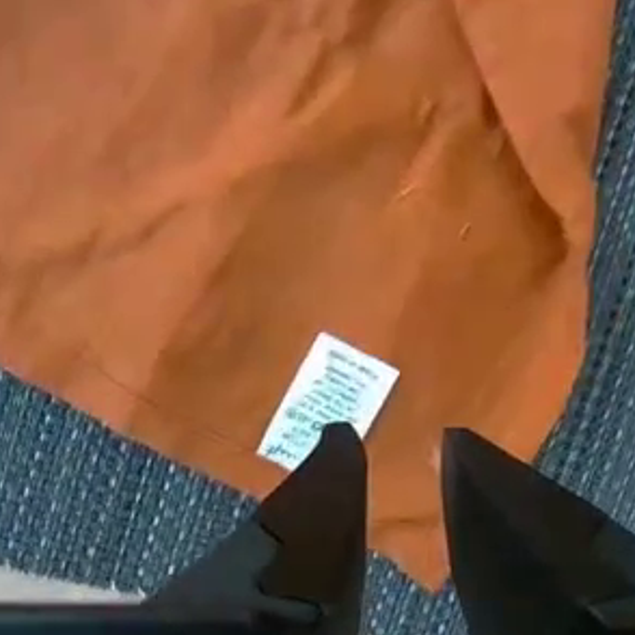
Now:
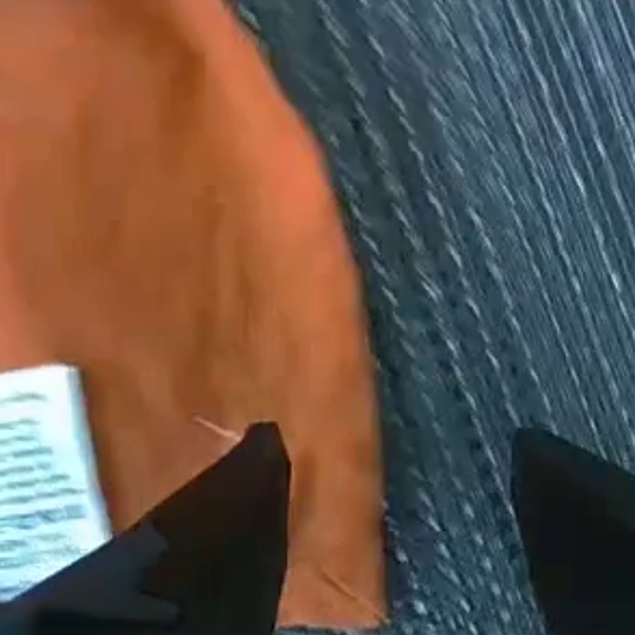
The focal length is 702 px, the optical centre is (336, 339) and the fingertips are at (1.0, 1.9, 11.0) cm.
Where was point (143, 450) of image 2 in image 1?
[394, 432]
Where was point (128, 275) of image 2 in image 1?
[454, 353]
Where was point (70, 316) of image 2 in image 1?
[414, 353]
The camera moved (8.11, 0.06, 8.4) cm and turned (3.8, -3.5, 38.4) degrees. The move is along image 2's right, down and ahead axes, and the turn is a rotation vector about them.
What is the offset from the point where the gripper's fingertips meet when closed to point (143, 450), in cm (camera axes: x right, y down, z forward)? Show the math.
Same point in image 1: (394, 432)
Lens distortion: small
Corrected for the turn = (394, 432) rotated by (-3.8, 3.5, -38.4) degrees = (496, 406)
Shift in x = 496 − 143 = 353 px
Pixels from centre = 496 − 336 = 160 px
Depth = (focal length × move right − pixels from centre × move ahead) / shift = (702 × 8.11 − 160 × 8.4) / 353 = (5693.22 − 1344) / 353 = 4349.22 / 353 = 12.3 cm
Right of the camera = (x − centre x) × depth / focal length = (143 − 336) × 12.3 / 702 = -3.4 cm
Down from the camera = (y − centre y) × depth / focal length = (450 − 339) × 12.3 / 702 = 1.9 cm
From the fingertips = (right, down, depth) − fingertips = (-3.4, 1.9, 12.3) − (1.0, 1.9, 11.0) = (-4.4, 0.0, 1.3) cm
Is that point where the fingertips would close? maybe
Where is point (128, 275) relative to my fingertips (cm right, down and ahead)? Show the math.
Same point in image 1: (454, 353)
Lens distortion: small
Corrected for the turn = (454, 353) rotated by (-3.8, 3.5, -38.4) degrees = (493, 305)
Shift in x = 493 − 128 = 365 px
Pixels from centre = 493 − 336 = 157 px
Depth = (focal length × move right − pixels from centre × move ahead) / shift = (702 × 8.11 − 157 × 8.4) / 365 = (5693.22 − 1318.8) / 365 = 4374.42 / 365 = 12.0 cm
Right of the camera = (x − centre x) × depth / focal length = (128 − 336) × 12.0 / 702 = -3.6 cm
Down from the camera = (y − centre y) × depth / focal length = (275 − 339) × 12.0 / 702 = -1.1 cm
From the fingertips = (right, down, depth) − fingertips = (-3.6, -1.1, 12.0) − (1.0, 1.9, 11.0) = (-4.6, -3.0, 1.0) cm
Is that point where the fingertips would close? no
